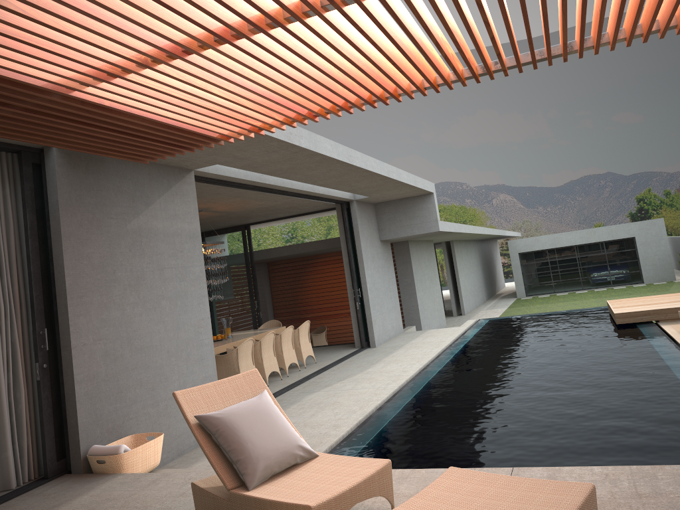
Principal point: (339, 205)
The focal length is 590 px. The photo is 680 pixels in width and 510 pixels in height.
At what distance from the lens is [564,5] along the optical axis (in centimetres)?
345

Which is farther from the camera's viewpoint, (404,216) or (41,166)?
(404,216)

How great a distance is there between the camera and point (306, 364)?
11.5 m

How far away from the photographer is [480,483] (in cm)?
295

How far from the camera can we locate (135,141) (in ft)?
16.8

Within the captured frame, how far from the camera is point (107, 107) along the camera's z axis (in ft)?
13.4

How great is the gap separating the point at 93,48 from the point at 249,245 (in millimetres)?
11952

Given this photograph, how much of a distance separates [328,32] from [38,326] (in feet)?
12.3

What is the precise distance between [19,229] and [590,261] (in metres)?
26.3

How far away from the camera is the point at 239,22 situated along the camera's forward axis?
10.5 feet

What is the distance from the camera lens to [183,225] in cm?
710

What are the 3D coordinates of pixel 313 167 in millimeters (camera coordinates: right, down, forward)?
(-388, -559, 8473)

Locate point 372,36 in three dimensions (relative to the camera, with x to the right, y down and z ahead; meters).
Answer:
(0.20, -1.03, 3.57)

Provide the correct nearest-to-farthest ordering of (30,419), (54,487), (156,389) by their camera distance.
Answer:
(54,487)
(30,419)
(156,389)

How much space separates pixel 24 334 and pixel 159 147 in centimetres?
205

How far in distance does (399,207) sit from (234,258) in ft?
14.5

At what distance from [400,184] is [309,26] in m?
8.62

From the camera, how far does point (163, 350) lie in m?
6.39

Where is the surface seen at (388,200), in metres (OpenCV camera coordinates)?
(1.19, -0.12, 14.32)

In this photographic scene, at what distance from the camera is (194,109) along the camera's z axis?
4.46 metres

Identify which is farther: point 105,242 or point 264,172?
point 264,172

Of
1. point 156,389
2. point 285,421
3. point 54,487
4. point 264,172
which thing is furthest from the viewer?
point 264,172

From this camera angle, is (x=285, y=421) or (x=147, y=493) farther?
(x=147, y=493)
